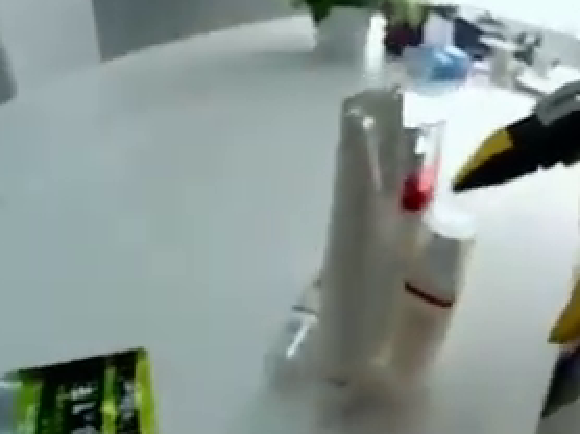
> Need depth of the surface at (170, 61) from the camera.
1029mm
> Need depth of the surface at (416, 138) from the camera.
205mm
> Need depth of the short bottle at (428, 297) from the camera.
214mm
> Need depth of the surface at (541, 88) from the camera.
965mm
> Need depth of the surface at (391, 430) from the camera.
233mm
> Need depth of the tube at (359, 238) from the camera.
171mm
